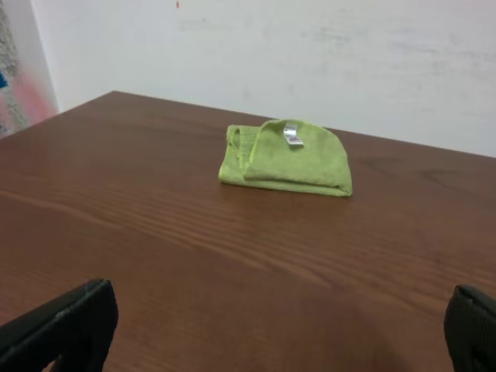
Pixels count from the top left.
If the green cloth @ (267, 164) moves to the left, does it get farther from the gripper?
yes
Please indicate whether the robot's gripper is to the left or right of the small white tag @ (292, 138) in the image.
left
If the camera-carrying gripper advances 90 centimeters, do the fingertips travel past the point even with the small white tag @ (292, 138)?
yes
